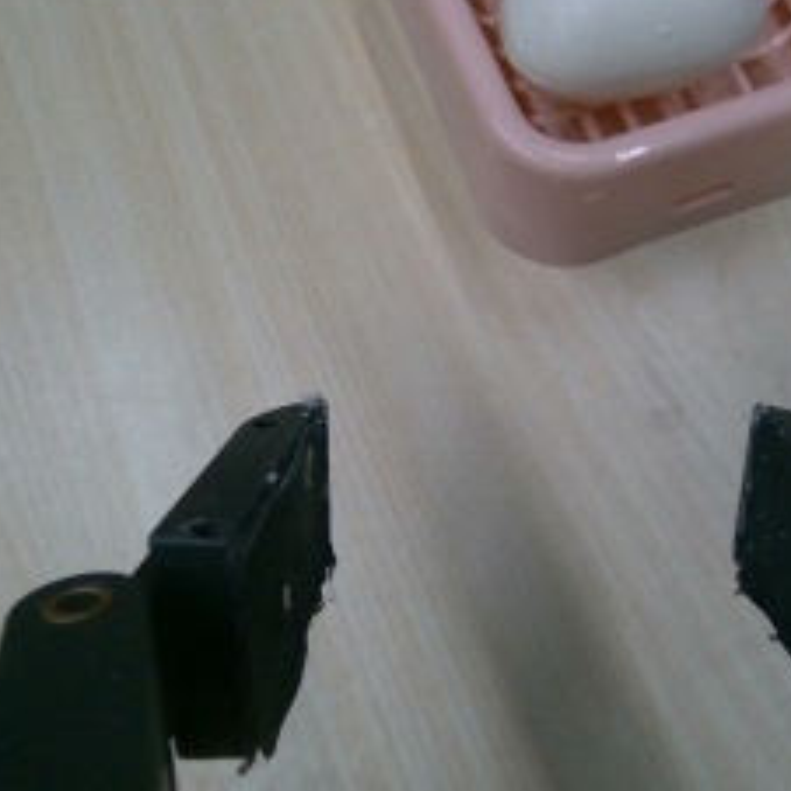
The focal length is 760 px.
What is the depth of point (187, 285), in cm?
17.5
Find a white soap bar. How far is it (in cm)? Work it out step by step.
Pixel: (607, 40)
Endpoints: (505, 42), (747, 42)
Apparent span = 747 - 505 = 242 px
Physical span: about 4.6 cm
Depth = focal length * physical span / apparent span = 760 * 4.6 / 242 = 14.4 cm
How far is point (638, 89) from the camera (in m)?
0.15
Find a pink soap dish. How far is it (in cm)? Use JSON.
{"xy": [593, 180], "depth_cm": 14.5}
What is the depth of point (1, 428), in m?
0.17
